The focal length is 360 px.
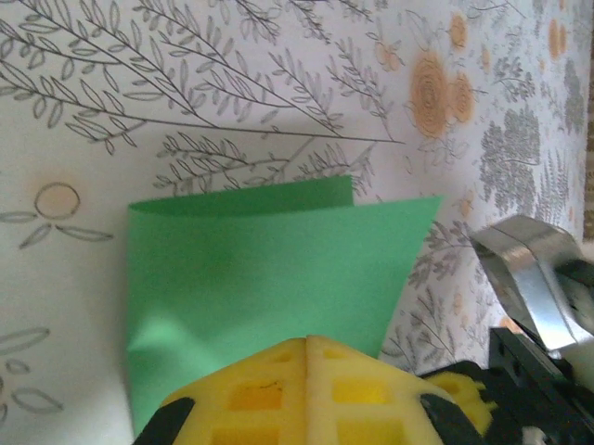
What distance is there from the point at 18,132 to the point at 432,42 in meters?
0.194

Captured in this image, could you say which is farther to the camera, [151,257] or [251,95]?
[251,95]

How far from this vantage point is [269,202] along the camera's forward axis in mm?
121

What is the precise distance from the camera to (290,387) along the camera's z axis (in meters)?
0.067

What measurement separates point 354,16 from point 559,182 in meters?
0.386

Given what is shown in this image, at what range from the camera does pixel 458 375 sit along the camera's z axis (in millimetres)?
158

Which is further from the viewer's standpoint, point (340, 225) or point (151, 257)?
point (340, 225)

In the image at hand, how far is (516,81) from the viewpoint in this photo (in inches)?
11.55

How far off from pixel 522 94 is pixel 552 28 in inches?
4.86

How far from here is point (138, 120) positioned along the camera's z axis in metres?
0.092

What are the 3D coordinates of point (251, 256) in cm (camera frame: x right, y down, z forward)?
(-1.6, 1.1, 11.5)

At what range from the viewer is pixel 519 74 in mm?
298

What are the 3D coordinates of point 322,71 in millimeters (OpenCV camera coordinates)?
(8, -57, 137)

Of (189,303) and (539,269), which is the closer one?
(189,303)

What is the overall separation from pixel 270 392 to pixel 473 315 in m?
0.225

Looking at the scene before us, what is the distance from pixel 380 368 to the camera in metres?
0.073

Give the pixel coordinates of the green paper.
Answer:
[261, 269]

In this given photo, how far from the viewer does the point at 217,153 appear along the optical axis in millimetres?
108
